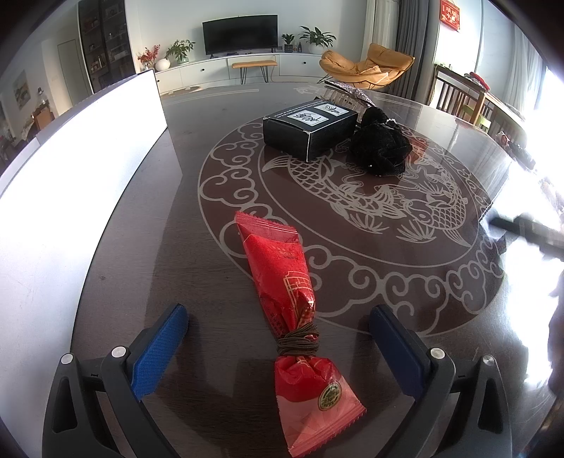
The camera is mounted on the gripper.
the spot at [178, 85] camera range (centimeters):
194.2
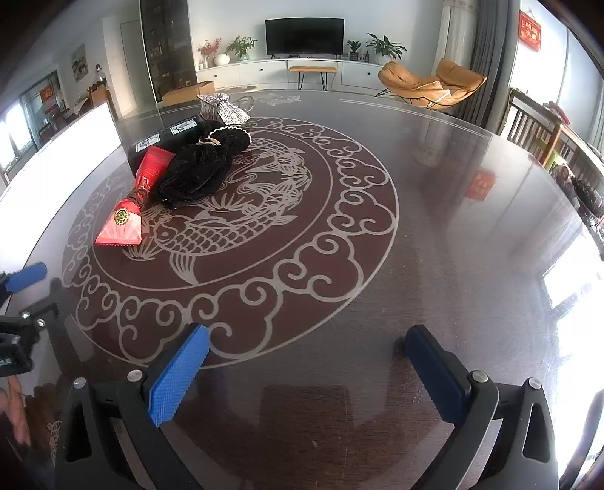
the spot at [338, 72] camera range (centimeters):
190.3
